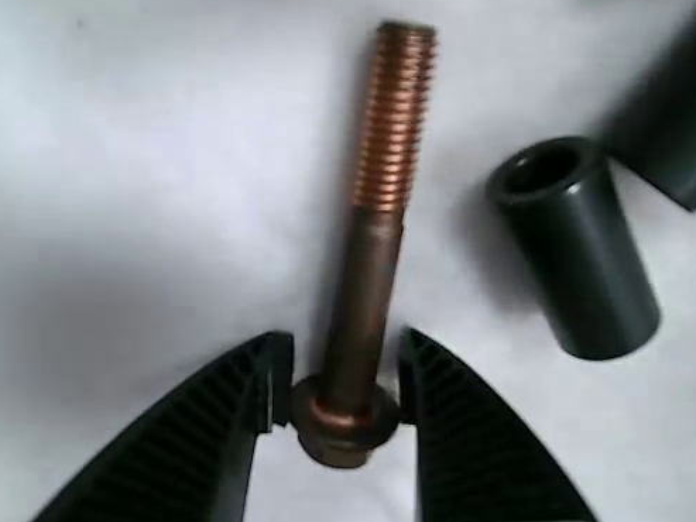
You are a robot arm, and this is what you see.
nearer the camera? pixel (510, 423) or pixel (298, 416)
=> pixel (510, 423)
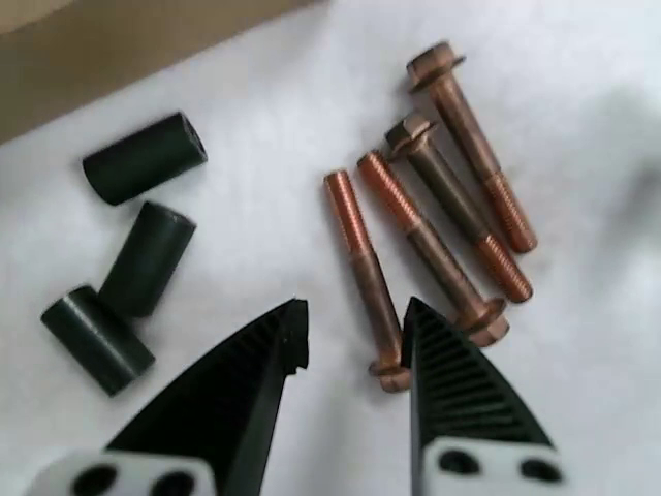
nearer the camera? pixel (568, 319) or pixel (502, 407)
=> pixel (502, 407)
